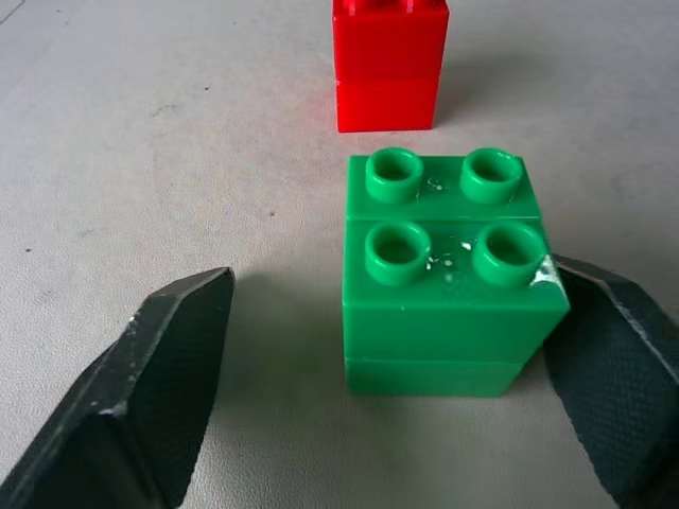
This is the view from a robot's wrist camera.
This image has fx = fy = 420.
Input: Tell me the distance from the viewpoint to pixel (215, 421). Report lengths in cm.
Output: ~8 centimeters.
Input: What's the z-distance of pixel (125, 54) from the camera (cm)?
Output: ~17 centimeters.
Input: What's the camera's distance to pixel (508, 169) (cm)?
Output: ~8 centimeters.
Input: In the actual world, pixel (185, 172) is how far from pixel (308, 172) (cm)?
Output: ~4 centimeters.
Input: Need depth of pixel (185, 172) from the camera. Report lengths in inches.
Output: ~5 inches.
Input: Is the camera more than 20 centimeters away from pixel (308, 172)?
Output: No.
